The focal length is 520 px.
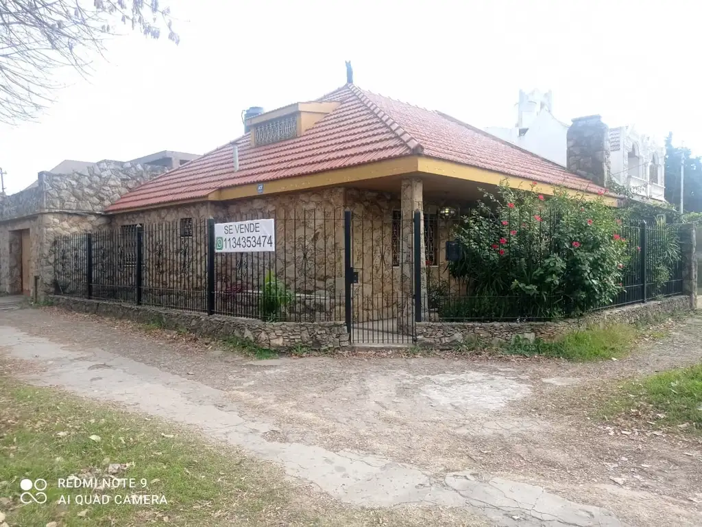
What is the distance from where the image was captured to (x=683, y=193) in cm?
3112

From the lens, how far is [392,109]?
488 inches

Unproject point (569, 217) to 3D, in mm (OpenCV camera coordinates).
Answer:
(3574, -746, 8484)

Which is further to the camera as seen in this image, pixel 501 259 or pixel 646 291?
pixel 646 291

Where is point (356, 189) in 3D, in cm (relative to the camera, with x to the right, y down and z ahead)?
(10, -144, 1011)

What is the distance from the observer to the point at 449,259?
877 centimetres

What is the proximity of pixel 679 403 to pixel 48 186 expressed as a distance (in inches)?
611

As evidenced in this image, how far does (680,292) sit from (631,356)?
7.30 meters

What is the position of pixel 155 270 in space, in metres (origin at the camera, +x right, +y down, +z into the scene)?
(-5.08, 0.17, 13.45)

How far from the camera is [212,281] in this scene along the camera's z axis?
30.9 ft

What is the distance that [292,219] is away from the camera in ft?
35.0

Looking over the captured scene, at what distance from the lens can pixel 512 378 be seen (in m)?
6.75

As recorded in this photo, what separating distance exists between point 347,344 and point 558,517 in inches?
200

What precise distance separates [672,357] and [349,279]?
5.05m

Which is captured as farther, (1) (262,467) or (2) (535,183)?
(2) (535,183)

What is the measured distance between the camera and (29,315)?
41.9 feet

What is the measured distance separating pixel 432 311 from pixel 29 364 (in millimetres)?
6129

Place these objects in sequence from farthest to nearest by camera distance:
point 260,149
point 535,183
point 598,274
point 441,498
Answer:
point 260,149 > point 535,183 > point 598,274 > point 441,498

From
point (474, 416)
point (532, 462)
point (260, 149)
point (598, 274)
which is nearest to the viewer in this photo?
point (532, 462)

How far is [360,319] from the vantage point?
10391 mm

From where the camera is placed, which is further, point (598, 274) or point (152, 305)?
point (152, 305)

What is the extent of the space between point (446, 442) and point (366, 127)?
7289mm

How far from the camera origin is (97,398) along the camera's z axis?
579 centimetres
